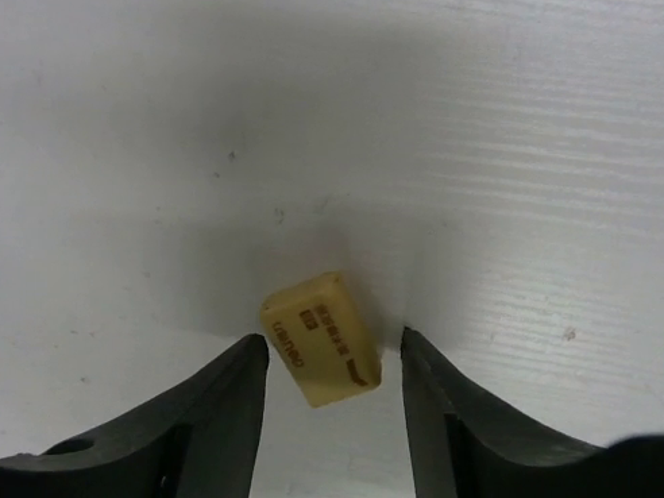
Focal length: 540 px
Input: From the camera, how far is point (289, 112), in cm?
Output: 13.0
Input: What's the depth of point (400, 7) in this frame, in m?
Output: 0.119
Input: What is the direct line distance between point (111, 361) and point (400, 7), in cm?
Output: 13.0
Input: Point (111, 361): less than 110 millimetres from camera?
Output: nope
